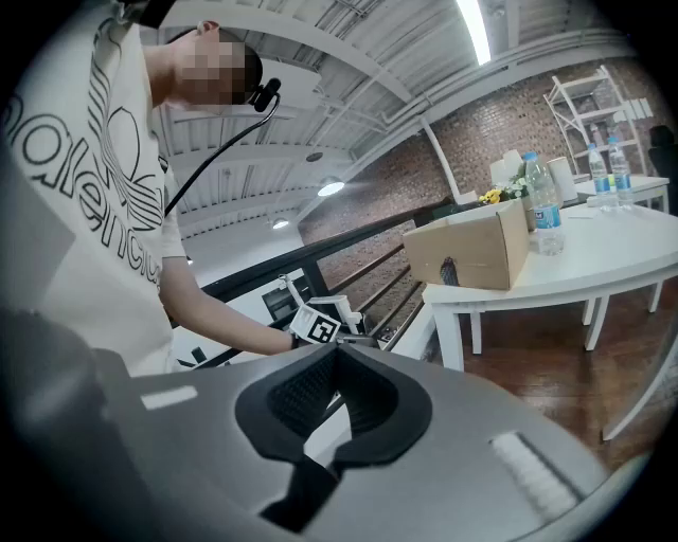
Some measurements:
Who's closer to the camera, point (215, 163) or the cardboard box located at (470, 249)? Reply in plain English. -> Closer: the cardboard box located at (470, 249)
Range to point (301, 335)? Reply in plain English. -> Point (301, 335) sits about 30.8cm away.
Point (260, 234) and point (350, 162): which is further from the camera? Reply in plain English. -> point (260, 234)
